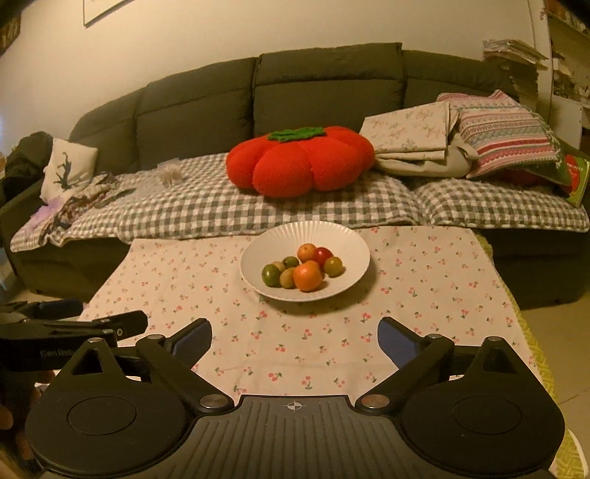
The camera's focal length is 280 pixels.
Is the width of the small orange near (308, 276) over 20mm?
Yep
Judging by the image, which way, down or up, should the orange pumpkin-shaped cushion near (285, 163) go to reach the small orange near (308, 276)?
Down
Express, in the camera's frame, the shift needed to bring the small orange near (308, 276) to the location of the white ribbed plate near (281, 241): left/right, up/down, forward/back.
Left by 44mm, up by 55mm, forward by 121mm
